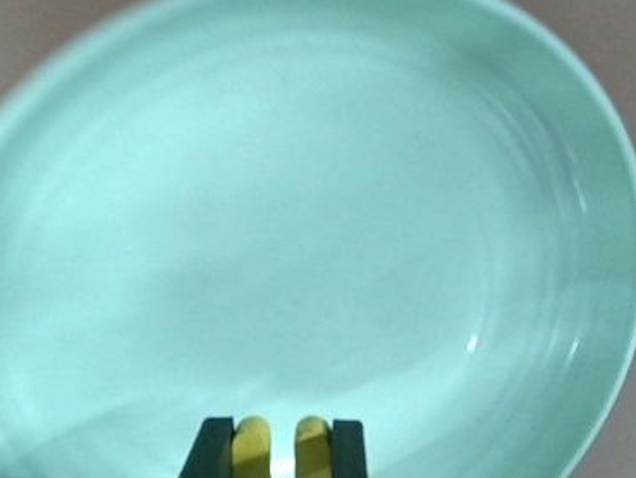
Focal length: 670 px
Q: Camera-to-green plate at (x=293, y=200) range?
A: about 17.8 cm
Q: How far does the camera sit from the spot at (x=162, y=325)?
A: about 18.0 cm
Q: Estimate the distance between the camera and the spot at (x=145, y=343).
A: about 18.0 cm
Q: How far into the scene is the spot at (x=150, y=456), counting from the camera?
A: about 19.3 cm
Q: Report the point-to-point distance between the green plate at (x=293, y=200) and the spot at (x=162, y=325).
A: about 4.9 cm
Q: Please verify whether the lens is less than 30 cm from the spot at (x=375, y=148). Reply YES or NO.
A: YES
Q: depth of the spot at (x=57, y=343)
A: about 17.1 cm
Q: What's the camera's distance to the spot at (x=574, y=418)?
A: about 21.4 cm
